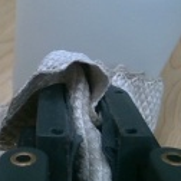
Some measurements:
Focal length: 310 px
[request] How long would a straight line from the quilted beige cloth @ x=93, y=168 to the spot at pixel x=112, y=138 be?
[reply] 1.0cm
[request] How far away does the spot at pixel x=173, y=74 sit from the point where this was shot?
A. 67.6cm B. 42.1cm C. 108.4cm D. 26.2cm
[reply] D.
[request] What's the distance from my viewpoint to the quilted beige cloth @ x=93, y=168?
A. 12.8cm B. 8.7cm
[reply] B.
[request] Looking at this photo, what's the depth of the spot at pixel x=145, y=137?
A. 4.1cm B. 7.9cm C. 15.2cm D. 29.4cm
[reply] B.
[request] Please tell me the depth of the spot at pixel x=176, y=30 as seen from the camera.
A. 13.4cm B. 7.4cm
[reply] A.
